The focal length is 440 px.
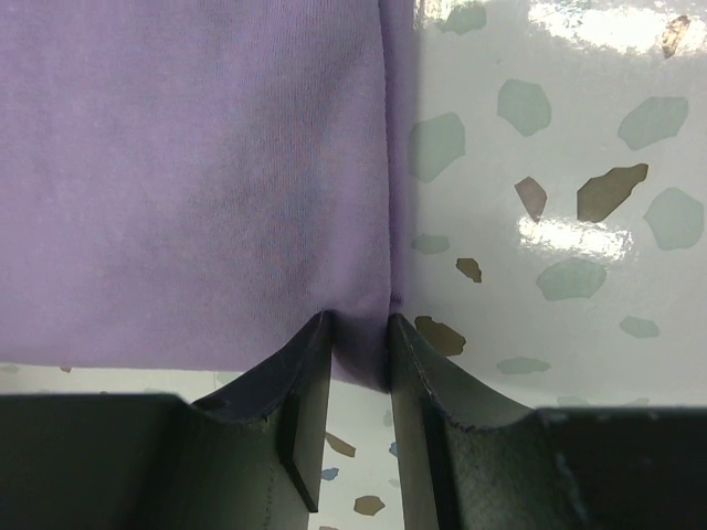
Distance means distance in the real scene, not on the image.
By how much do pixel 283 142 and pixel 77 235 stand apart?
9.2cm

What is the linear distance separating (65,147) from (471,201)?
0.447 ft

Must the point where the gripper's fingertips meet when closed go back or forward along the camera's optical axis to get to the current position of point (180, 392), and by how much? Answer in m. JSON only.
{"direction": "forward", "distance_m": 0.040}

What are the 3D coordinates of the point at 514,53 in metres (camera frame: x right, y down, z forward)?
(0.039, -0.055, 0.109)

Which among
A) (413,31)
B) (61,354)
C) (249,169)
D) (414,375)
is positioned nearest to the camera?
(414,375)

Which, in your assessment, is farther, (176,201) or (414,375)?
(176,201)

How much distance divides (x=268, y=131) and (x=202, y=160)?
25 mm

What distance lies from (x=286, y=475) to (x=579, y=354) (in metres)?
0.112

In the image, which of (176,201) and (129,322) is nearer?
(176,201)

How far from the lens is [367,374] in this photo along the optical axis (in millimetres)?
160

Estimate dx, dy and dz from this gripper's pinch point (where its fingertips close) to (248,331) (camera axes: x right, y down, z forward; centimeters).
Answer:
(-4.1, 0.5, 1.4)

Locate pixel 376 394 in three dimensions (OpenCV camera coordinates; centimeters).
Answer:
(0.5, 4.7, 16.7)

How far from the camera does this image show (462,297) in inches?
5.58

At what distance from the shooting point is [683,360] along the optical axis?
135 millimetres

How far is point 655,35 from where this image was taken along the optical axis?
0.102m

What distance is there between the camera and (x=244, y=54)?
4.78 inches

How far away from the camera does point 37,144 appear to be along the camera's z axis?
0.148 m

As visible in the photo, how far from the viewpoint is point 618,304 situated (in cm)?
13.2

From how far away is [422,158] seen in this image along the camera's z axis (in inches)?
4.94

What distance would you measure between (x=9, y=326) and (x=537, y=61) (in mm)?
225

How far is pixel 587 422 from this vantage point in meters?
0.032

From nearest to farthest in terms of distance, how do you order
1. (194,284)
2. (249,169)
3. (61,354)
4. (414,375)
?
(414,375) → (249,169) → (194,284) → (61,354)

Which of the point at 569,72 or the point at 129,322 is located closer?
the point at 569,72

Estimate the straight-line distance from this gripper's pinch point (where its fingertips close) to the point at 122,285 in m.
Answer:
0.093

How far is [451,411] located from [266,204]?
0.094 m

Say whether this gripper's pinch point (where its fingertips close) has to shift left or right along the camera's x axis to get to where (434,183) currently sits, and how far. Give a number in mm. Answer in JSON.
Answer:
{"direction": "right", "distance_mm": 23}

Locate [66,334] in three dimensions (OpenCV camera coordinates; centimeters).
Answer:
(-12.5, 2.6, 18.2)
